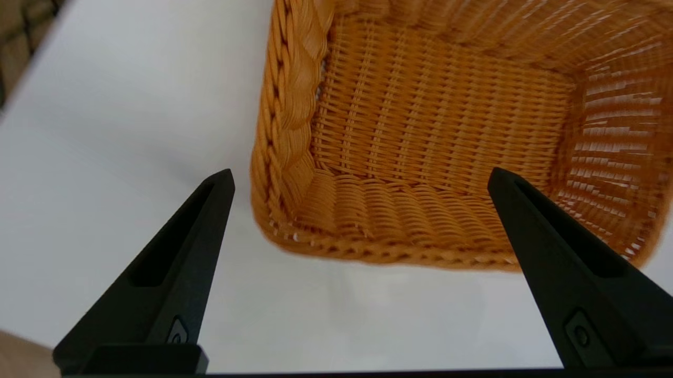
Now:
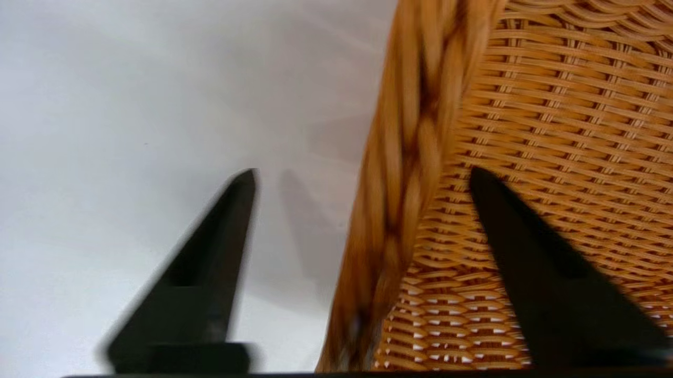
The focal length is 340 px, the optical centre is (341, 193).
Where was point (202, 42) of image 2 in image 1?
[202, 27]
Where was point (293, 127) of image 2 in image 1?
[252, 80]
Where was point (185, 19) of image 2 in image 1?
[195, 15]
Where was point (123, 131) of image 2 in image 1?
[149, 76]
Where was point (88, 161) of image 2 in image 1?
[122, 94]
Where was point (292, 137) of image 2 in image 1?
[251, 87]
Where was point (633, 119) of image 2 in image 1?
[453, 82]
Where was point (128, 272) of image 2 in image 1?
[131, 182]
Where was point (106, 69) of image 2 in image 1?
[146, 38]
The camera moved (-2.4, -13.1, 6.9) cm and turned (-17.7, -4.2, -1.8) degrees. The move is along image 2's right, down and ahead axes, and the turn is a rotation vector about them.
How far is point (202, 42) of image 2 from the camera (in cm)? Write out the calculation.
In image 1: (202, 27)
Lens distortion: small
Corrected for the turn = (202, 27) rotated by (17.7, 4.2, 1.8) degrees = (209, -129)
Shift in y = -129 - 42 = -171 px
Pixels from centre = -129 - 193 = -322 px
Depth = (focal length × move down - pixels from centre × move ahead) / shift = (340 × (-13.1) - (-322) × 6.9) / (-171) = (-4454 - (-2221.8)) / (-171) = -2232.2 / (-171) = 13.1 cm
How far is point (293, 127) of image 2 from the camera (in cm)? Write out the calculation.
In image 1: (252, 80)
Lens distortion: small
Corrected for the turn = (252, 80) rotated by (17.7, 4.2, 1.8) degrees = (271, -54)
Shift in y = -54 - 127 = -181 px
Pixels from centre = -54 - 193 = -247 px
Depth = (focal length × move down - pixels from centre × move ahead) / shift = (340 × (-13.1) - (-247) × 6.9) / (-181) = (-4454 - (-1704.3)) / (-181) = -2749.7 / (-181) = 15.2 cm
